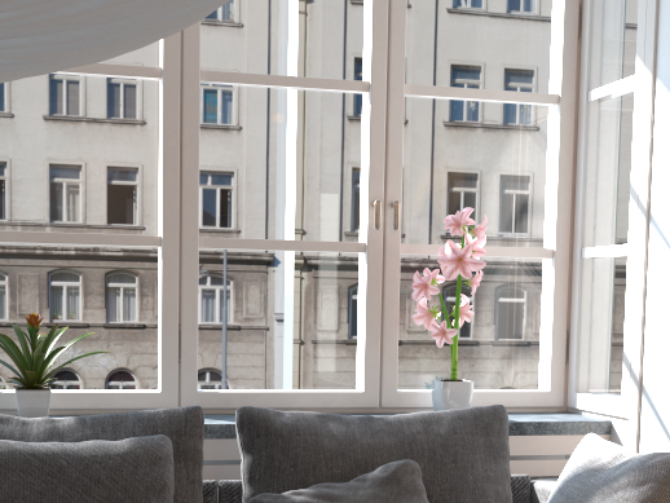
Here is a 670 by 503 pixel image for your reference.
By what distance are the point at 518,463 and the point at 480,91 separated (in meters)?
1.28

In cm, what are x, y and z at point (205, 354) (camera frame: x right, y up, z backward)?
(-646, -511, -5659)

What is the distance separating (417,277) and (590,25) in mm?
1071

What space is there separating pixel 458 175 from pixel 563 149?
5002 cm

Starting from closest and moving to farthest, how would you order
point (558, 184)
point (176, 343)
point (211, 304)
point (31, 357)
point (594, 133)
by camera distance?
point (31, 357) < point (176, 343) < point (558, 184) < point (594, 133) < point (211, 304)

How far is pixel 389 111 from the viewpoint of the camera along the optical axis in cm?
393

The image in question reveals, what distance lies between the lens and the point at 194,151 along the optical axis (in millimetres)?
3749

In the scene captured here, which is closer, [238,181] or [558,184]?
[558,184]

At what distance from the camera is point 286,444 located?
10.3 ft

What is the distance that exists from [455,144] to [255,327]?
1308 cm

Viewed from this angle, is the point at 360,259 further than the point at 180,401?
Yes

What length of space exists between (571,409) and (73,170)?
55.4 m

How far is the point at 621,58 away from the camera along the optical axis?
29741 mm

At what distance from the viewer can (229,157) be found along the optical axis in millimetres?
57396

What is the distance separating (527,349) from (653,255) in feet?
163

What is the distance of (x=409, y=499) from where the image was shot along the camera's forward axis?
120 inches

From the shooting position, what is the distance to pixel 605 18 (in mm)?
30019

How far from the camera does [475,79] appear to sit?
5392 cm

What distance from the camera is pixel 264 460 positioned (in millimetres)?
3119

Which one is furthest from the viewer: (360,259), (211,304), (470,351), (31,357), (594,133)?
(211,304)

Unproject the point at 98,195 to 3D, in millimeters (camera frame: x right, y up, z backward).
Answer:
(-11730, 2722, -57503)

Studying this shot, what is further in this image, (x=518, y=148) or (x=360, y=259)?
(x=518, y=148)

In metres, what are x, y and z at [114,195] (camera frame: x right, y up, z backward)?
(-10.96, 2.72, -57.50)
